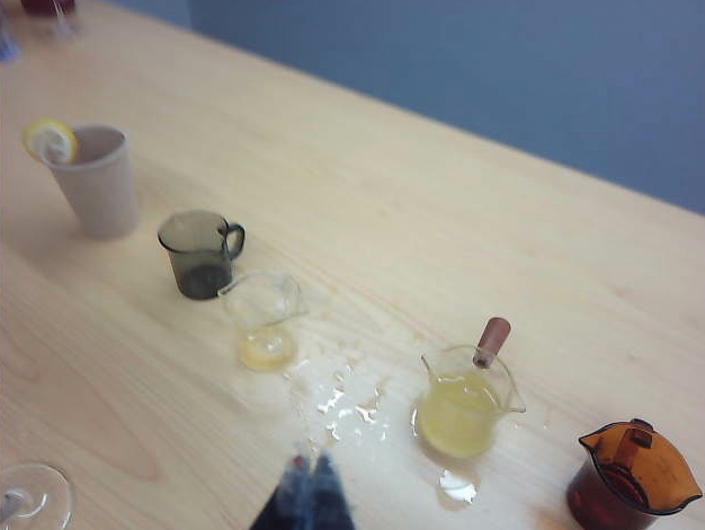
whats closer to the camera the spot at (x=208, y=45) or the spot at (x=473, y=327) The spot at (x=473, y=327).
Length of the straight line joining the spot at (x=208, y=45) and the spot at (x=353, y=341)? In millimeters, please. Roughly 677 mm.
How far off is the spot at (x=473, y=327) from the spot at (x=639, y=106)? In millimeters, please. Roughly 1327 mm.
Of the two, the spot at (x=179, y=40) and the spot at (x=36, y=233), which is closest to the camera? The spot at (x=36, y=233).
